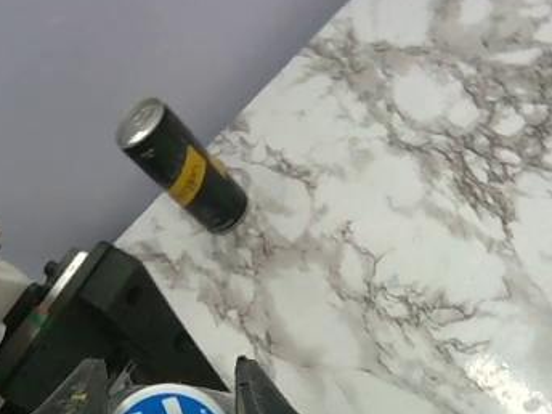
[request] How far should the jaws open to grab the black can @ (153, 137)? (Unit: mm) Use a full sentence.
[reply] The span of the black can @ (153, 137) from edge to edge is 49 millimetres.
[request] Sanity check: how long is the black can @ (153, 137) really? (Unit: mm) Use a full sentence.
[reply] Lengthwise, the black can @ (153, 137) comes in at around 150 millimetres.
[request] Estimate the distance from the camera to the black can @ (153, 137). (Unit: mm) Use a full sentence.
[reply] Along the camera's viewing axis, the black can @ (153, 137) is 539 millimetres out.
